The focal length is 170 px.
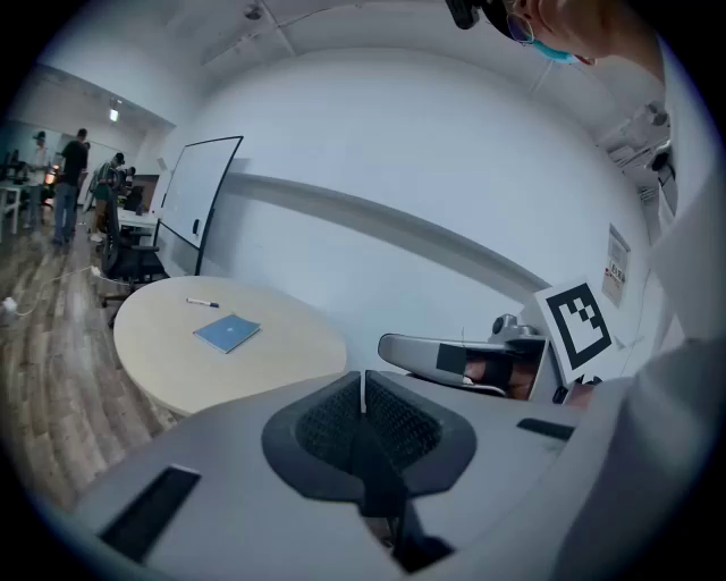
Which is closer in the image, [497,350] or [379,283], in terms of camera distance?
[497,350]

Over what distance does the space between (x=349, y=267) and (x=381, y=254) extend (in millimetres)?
231

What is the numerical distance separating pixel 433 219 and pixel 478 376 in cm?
97.2

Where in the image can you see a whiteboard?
(193, 193)

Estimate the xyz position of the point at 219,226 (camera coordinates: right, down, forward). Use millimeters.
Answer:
(-1430, -629, 1357)

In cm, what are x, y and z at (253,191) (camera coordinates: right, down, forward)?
(-98.3, -88.5, 126.3)

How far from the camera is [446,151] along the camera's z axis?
2.826ft

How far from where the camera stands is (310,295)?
1219 millimetres

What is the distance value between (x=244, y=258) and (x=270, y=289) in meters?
0.460

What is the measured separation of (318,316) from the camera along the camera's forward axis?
1104 mm

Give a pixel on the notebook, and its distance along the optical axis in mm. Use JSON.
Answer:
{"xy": [227, 333], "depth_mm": 537}

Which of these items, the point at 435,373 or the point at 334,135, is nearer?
the point at 435,373

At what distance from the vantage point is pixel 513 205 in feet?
2.668

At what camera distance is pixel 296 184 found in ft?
3.543

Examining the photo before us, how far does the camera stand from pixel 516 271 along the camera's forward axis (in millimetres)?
936

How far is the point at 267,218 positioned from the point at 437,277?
54.64 inches

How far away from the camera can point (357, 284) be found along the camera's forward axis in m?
1.153

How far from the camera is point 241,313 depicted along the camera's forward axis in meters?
0.715

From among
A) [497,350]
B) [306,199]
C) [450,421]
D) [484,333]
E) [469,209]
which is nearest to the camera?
[450,421]
